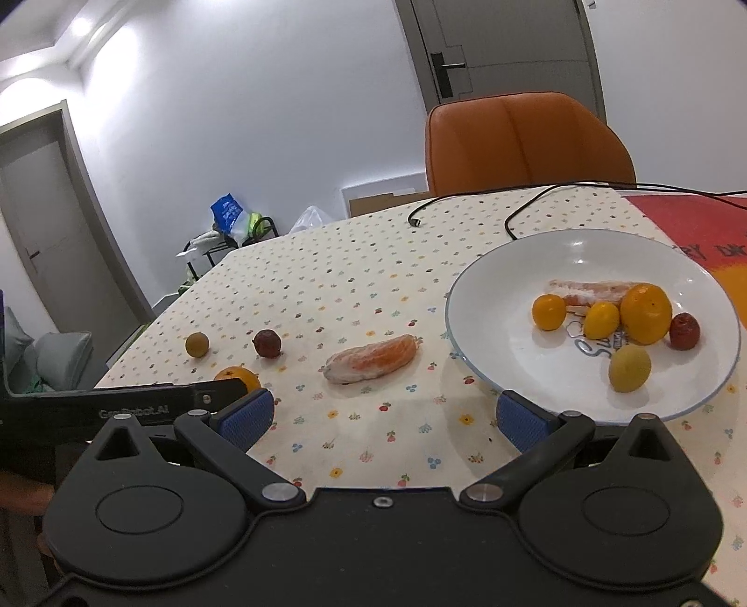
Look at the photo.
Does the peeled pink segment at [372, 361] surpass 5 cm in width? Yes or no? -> no
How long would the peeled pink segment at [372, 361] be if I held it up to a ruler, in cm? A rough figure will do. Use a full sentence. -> A ruler laid along the peeled pink segment at [372, 361] would read about 7 cm.
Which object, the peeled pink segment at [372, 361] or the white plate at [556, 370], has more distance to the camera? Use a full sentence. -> Ranking the peeled pink segment at [372, 361] and the white plate at [556, 370] by depth, the farther comes out as the peeled pink segment.
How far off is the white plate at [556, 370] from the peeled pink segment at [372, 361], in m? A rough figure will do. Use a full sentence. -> The segment joining the peeled pink segment at [372, 361] and the white plate at [556, 370] has a length of 0.12 m.
